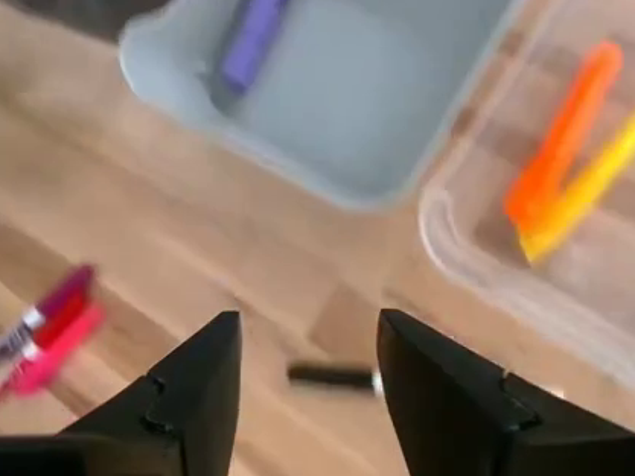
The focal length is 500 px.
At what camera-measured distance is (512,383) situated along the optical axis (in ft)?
0.240

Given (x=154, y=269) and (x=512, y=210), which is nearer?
(x=512, y=210)

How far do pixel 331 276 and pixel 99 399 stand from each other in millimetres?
174

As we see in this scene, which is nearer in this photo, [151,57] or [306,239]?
[151,57]

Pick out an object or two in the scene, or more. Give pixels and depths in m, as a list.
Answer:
- black marker (334,374): 0.271 m
- grey bin (382,95): 0.260 m
- orange marker (561,131): 0.238 m
- purple marker (259,28): 0.264 m

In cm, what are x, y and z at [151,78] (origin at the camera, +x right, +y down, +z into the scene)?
(-7.1, -6.8, 20.5)

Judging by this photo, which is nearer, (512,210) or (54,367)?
(512,210)

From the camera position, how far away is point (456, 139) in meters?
0.256

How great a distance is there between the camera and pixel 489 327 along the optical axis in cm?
26.2

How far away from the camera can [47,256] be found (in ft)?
1.013

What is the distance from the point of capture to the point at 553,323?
257 millimetres

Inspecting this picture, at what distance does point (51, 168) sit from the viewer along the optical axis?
30.6 centimetres

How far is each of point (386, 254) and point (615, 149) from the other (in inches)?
4.51

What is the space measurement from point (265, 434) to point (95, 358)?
0.121 m

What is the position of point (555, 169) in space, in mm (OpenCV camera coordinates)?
(109, -32, 239)

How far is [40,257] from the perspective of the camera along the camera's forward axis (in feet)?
1.018

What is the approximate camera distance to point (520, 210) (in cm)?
24.5

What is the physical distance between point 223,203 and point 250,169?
2.5 cm
